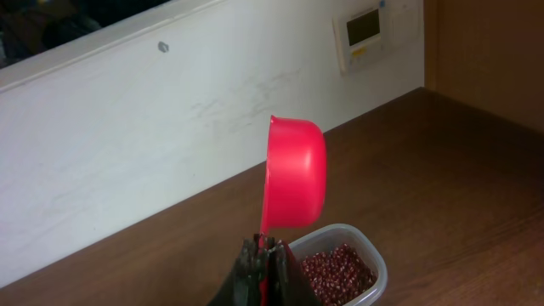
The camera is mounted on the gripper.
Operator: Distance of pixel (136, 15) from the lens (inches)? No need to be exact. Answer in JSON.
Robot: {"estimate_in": 19}
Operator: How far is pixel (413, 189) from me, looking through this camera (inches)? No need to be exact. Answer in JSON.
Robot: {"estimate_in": 20}
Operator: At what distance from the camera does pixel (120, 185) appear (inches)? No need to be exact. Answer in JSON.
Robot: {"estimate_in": 24}
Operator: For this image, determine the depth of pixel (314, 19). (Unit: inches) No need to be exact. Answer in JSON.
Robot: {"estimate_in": 22}
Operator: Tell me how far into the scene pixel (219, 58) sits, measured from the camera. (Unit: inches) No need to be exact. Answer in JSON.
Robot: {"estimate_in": 22}
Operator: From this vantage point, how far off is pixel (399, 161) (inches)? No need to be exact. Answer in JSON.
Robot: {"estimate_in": 22}
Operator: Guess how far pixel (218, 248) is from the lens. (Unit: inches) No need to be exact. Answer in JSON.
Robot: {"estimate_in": 21}
